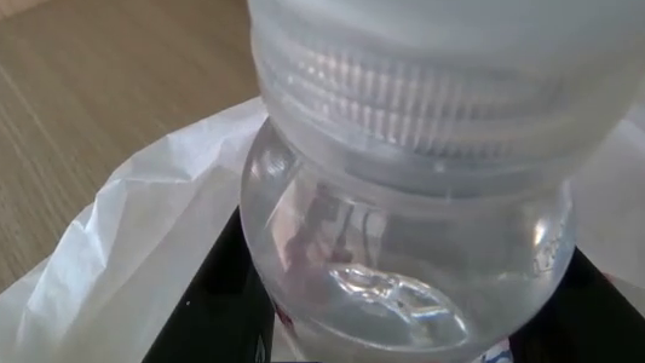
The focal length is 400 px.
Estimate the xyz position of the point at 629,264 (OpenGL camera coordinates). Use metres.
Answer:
(0.181, -0.049, -0.218)

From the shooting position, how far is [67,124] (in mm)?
299

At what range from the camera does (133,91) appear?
314 millimetres

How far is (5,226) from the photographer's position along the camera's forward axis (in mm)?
250

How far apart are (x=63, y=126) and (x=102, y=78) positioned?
0.053m

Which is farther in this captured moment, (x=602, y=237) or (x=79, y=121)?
(x=79, y=121)

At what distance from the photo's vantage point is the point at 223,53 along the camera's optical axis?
33.3cm

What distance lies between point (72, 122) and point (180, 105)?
0.081 m

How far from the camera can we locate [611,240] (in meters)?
0.228

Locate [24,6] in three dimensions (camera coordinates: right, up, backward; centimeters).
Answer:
(-27.6, 16.2, -38.1)

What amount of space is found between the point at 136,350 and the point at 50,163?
0.560 ft

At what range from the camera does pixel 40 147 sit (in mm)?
288

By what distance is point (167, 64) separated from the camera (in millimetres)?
330

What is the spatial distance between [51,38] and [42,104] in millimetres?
90

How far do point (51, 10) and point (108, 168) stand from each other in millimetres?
227

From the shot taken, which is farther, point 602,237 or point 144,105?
point 144,105

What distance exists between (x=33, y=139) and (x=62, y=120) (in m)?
0.023

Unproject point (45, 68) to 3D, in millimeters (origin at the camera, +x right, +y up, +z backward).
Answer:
(-231, 94, -340)

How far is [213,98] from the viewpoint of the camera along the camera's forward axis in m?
0.303

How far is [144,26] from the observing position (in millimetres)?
366
